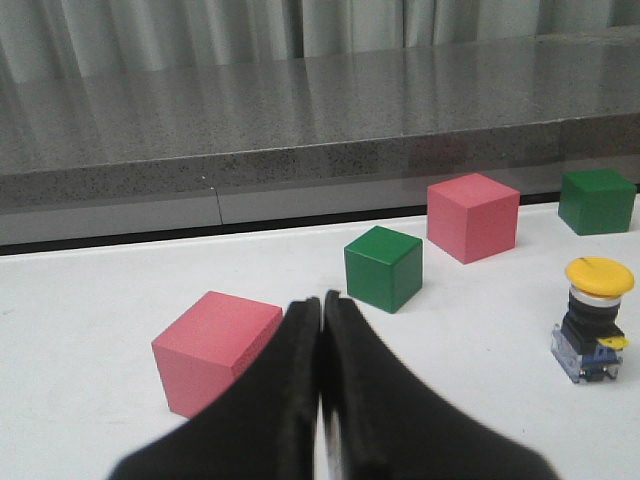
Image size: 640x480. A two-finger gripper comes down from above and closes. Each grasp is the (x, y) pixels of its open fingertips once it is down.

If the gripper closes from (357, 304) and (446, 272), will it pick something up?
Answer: Yes

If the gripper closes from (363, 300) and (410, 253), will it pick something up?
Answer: Yes

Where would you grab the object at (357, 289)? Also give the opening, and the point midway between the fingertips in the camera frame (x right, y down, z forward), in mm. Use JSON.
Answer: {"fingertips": [[336, 273], [431, 269]], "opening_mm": 82, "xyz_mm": [55, 47, 427]}

